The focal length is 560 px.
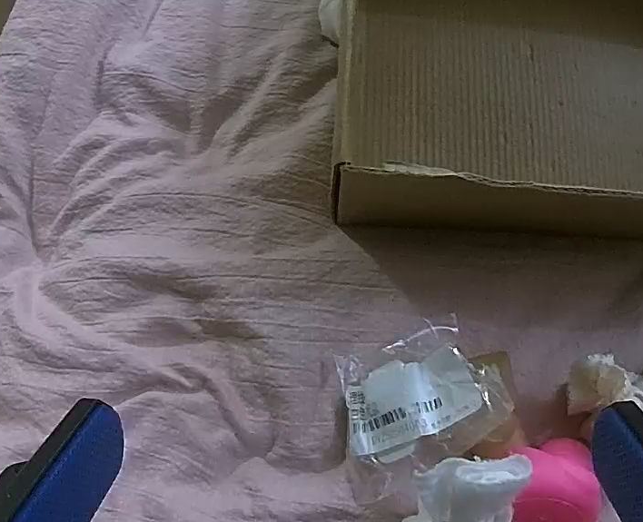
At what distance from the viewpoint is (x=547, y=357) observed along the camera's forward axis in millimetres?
240

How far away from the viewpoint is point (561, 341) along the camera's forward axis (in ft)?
0.80

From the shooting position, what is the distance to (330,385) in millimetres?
229

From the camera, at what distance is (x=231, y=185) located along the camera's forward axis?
0.904 feet

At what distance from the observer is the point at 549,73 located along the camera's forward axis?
29.4 centimetres

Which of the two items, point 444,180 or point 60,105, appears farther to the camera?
point 60,105

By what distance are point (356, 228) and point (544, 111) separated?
130 mm

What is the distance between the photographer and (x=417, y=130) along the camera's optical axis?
11.38 inches

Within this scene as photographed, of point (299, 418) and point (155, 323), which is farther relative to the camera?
point (155, 323)

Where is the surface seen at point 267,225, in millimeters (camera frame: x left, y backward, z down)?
(26, -266, -17)

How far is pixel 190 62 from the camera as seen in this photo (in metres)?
0.32

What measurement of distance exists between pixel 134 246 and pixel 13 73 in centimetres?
16.1

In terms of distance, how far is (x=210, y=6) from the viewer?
0.34 m

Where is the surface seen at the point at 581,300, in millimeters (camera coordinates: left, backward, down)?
(-127, -253, 21)

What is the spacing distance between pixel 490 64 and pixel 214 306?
0.20m

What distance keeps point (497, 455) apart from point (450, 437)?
0.02 metres

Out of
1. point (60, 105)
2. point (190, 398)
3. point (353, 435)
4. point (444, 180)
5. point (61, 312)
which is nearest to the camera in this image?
point (444, 180)

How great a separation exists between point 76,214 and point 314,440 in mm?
178

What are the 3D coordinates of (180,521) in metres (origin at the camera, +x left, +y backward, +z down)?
(0.058, -0.205, 0.106)

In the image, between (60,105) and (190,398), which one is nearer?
(190,398)

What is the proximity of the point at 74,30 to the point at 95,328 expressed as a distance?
0.20 m

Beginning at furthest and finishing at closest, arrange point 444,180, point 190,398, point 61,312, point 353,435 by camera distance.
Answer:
point 61,312, point 190,398, point 353,435, point 444,180

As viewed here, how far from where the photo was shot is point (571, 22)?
29.9cm
